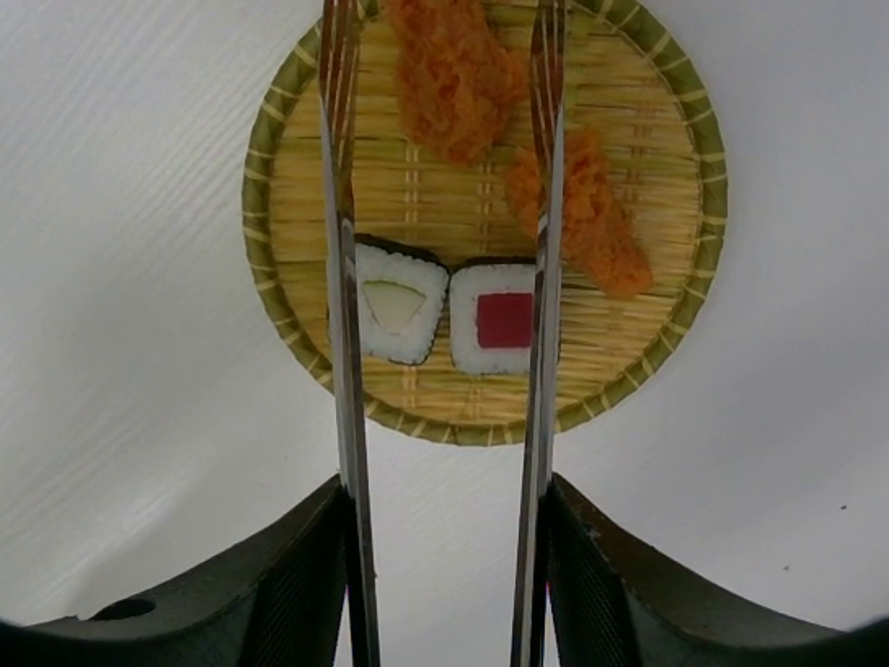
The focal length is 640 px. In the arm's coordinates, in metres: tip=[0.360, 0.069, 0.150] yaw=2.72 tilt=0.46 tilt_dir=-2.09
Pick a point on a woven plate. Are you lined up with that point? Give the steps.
Woven plate: at (635, 88)
Where the gripper would land: (435, 341)
Error right in the picture ~ 0.071 m
Error up in the picture ~ 0.089 m
Picture right, in the arm's axes = (cos(yaw), sin(yaw)) = (cos(2.72), sin(2.72)) = (-0.912, 0.409)
Picture up, in the arm's axes = (-sin(yaw), cos(yaw)) = (-0.409, -0.912)
Move = error right * picture right + error up * picture up = 0.071 * (-0.912, 0.409) + 0.089 * (-0.409, -0.912) = (-0.101, -0.052) m
Target = tip + move = (0.360, 0.069) + (-0.101, -0.052) = (0.259, 0.017) m
Length of the move = sqrt((-0.101)**2 + (-0.052)**2) = 0.114 m
Lined up (within 0.02 m)? 0.114 >= 0.02, so no
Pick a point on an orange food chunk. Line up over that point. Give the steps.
Orange food chunk: at (462, 82)
Where the gripper would land: (435, 341)
Error right in the picture ~ 0.009 m
Error up in the picture ~ 0.088 m
Picture right, in the arm's axes = (cos(yaw), sin(yaw)) = (cos(2.72), sin(2.72)) = (-0.912, 0.409)
Picture up, in the arm's axes = (-sin(yaw), cos(yaw)) = (-0.409, -0.912)
Move = error right * picture right + error up * picture up = 0.009 * (-0.912, 0.409) + 0.088 * (-0.409, -0.912) = (-0.044, -0.077) m
Target = tip + move = (0.360, 0.069) + (-0.044, -0.077) = (0.316, -0.008) m
Length of the move = sqrt((-0.044)**2 + (-0.077)**2) = 0.089 m
Lined up already (within 0.02 m)? 0.089 >= 0.02, so no
